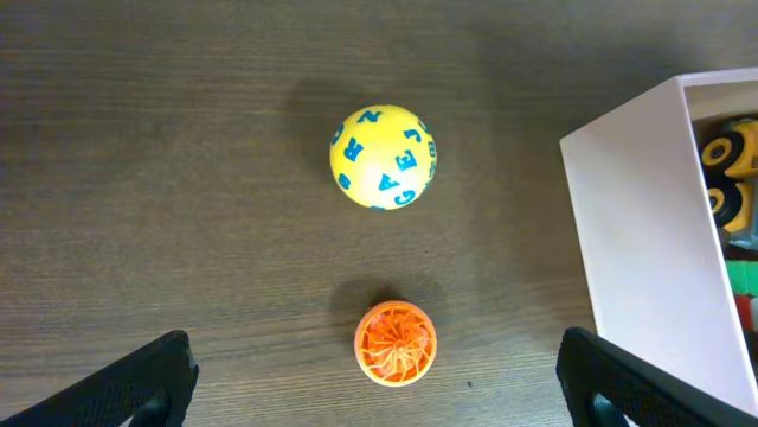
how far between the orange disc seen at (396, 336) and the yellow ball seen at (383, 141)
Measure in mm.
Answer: 118 millimeters
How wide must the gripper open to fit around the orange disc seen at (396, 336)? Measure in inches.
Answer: 2.0 inches
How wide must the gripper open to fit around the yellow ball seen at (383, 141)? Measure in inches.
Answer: 2.5 inches
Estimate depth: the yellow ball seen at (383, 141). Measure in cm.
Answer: 21.6 centimeters
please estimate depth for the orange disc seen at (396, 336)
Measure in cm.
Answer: 23.7 centimeters
